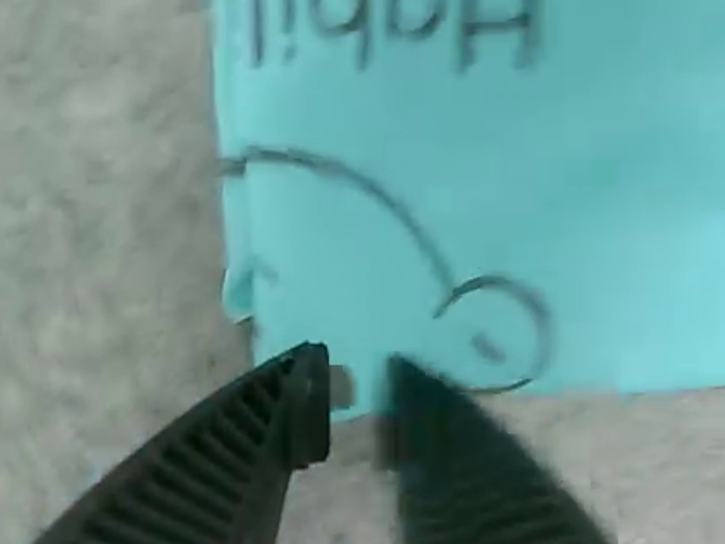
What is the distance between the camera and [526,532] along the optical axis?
89 mm

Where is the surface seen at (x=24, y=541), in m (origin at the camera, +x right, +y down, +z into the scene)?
(-0.086, 0.069, 0.205)

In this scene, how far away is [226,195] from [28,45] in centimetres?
5.3

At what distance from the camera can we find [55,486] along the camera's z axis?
20.0 cm

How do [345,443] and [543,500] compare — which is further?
[345,443]

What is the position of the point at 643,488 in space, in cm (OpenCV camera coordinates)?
(7.4, 5.7, 20.6)

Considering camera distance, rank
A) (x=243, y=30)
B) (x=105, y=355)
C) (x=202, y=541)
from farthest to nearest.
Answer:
(x=105, y=355) > (x=243, y=30) > (x=202, y=541)

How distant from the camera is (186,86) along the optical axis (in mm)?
175

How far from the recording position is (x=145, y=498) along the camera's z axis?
0.09 meters

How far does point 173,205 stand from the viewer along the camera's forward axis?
182 mm

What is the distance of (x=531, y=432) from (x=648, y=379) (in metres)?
0.03

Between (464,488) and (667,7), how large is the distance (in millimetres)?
127

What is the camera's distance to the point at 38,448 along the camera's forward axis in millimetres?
198

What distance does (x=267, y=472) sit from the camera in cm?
10.6

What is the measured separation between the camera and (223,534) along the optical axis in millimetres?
91

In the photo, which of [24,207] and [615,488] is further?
[615,488]

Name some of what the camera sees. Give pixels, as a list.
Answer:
- teal shirt [560,86]
